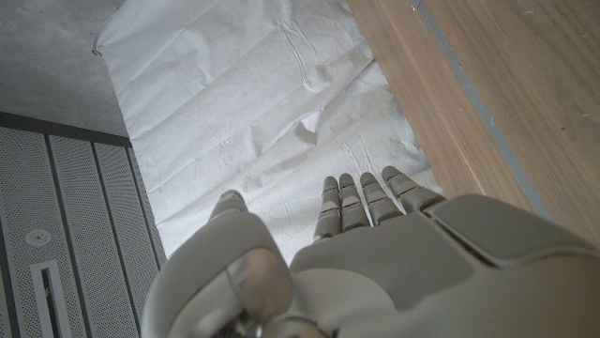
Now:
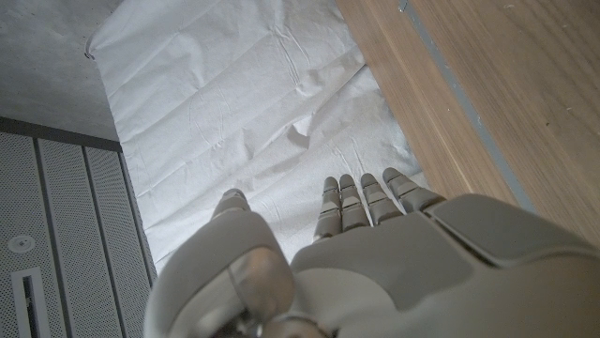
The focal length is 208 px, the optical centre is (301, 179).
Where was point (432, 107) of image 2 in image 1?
[444, 105]
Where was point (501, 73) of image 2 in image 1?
[517, 77]
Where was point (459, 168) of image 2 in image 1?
[470, 166]
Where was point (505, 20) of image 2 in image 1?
[524, 25]
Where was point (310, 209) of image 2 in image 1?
[318, 205]
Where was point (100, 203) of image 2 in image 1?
[111, 197]
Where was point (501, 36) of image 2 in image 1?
[518, 40]
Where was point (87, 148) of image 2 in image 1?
[96, 144]
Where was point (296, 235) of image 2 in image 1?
[305, 230]
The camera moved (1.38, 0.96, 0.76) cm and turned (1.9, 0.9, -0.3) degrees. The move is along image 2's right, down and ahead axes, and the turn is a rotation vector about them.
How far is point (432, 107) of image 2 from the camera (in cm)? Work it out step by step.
Match in image 1: (444, 105)
Lens distortion: small, but non-square pixels can throw off triangulation
Depth by eye ≈ 33.0 cm
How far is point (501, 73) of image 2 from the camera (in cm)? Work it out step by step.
Match in image 1: (517, 77)
Lens distortion: small, but non-square pixels can throw off triangulation
Depth by eye ≈ 18.7 cm
